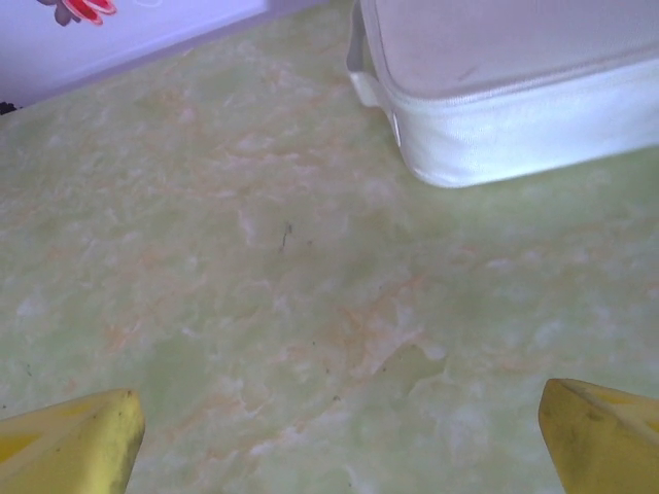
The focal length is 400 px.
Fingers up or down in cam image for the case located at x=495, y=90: up
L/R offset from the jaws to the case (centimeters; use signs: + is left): -9
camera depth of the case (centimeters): 23
